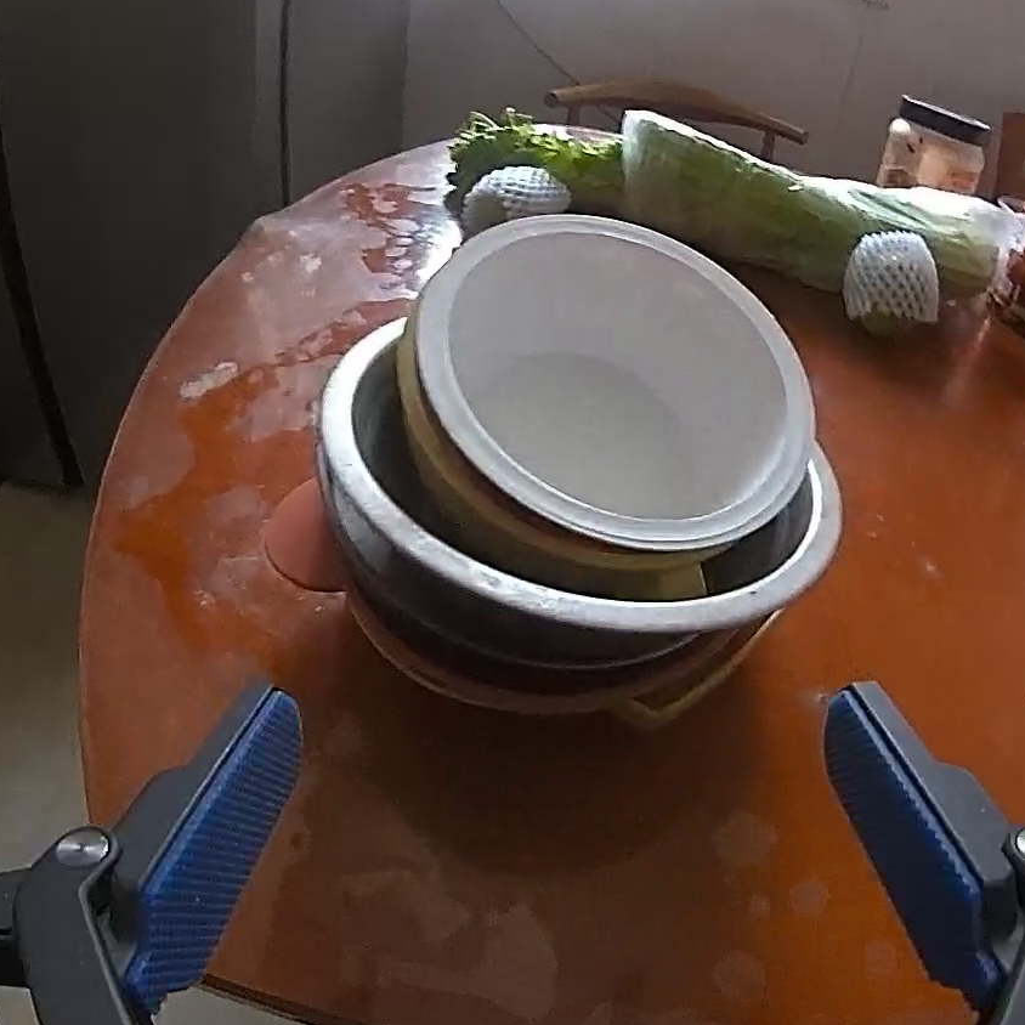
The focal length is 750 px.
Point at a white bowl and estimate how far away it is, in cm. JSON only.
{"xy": [613, 392], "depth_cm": 24.1}
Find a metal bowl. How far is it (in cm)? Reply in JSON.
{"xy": [456, 575], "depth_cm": 15.1}
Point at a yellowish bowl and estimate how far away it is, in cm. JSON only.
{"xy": [480, 514], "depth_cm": 17.3}
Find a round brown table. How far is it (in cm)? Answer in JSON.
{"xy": [1002, 562], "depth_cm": 29.8}
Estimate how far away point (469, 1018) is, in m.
0.144
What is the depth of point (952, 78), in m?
1.213
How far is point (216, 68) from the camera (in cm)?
72.0
